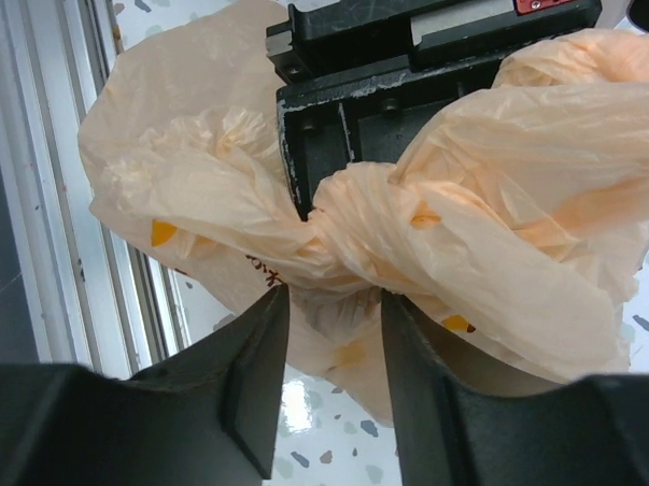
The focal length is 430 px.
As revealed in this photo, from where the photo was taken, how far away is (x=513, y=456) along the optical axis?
44 millimetres

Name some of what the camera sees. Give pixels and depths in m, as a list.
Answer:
- knot (355, 213): 0.112 m

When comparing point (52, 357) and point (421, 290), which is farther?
point (52, 357)

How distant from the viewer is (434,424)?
66 millimetres

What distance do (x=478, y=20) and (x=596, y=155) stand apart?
4.8 centimetres

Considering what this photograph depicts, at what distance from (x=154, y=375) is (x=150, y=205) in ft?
0.227

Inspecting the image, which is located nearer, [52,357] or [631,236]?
[631,236]

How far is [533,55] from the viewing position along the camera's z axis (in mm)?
100

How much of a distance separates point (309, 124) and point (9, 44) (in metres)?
0.348

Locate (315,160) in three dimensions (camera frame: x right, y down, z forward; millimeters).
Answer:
(-3, -27, 139)

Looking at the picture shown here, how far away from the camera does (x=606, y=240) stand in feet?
0.363

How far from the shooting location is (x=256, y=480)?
0.306 ft

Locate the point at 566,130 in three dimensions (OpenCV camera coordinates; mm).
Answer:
(51, -24, 88)

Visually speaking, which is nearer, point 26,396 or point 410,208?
point 26,396

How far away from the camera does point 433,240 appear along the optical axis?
99 millimetres

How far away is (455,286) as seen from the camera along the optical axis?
0.096m

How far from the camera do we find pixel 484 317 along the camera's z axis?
0.096 metres

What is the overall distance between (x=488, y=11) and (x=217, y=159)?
3.41 inches
